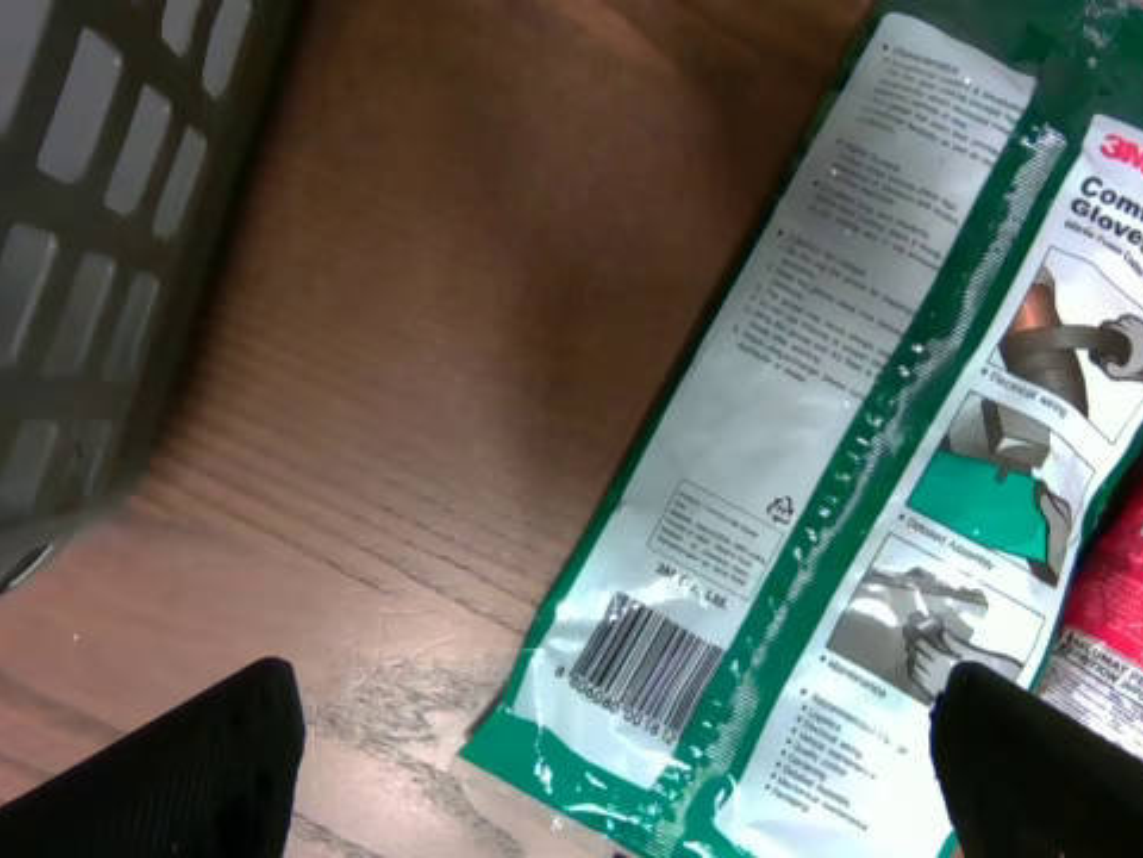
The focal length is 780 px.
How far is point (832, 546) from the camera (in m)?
0.22
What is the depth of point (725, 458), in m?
0.23
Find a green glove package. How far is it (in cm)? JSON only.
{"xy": [1048, 168], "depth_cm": 22.2}
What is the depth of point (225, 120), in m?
0.20
